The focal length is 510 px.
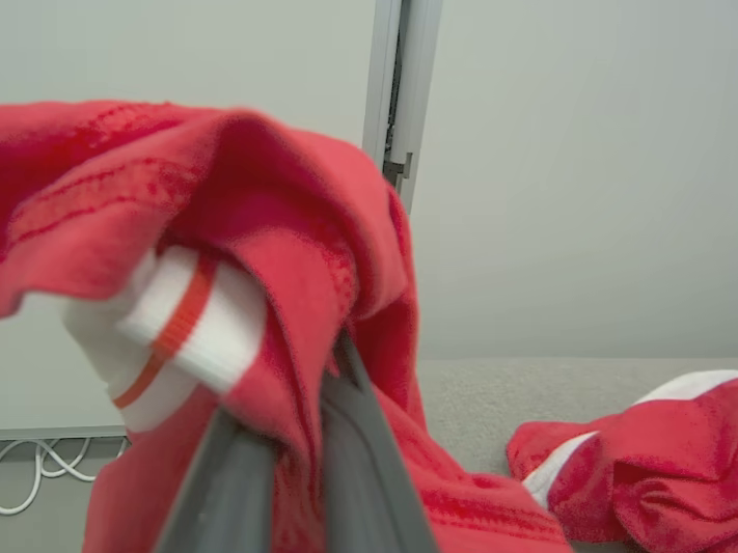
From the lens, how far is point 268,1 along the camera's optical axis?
1.873ft

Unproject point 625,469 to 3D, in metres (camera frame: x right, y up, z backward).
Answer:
(0.130, -0.099, -0.271)

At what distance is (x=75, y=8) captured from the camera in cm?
52.1

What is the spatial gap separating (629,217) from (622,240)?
0.036 m

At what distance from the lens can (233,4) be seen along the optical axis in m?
0.562

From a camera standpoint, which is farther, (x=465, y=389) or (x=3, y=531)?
(x=3, y=531)

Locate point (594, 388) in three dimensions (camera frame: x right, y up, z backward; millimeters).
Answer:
(193, -97, -463)

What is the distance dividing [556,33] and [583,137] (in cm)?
14.4

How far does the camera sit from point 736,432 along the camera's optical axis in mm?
267

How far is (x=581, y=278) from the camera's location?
2.718 feet

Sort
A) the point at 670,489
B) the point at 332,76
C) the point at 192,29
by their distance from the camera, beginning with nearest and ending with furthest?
the point at 670,489 → the point at 192,29 → the point at 332,76

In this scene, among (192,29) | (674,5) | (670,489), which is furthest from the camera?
(674,5)

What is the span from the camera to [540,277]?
0.809 m

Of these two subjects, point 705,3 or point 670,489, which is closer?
point 670,489

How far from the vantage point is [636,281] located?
855mm

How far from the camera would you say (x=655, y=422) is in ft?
0.937

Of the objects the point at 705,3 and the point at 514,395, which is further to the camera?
the point at 705,3

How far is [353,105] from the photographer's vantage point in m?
0.642

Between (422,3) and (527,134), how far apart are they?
220 mm

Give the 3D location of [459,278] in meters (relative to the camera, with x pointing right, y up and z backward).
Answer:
(0.131, -0.003, -0.778)

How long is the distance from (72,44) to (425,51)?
1.355 feet

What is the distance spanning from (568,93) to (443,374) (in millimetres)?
436

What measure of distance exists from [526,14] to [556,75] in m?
0.088
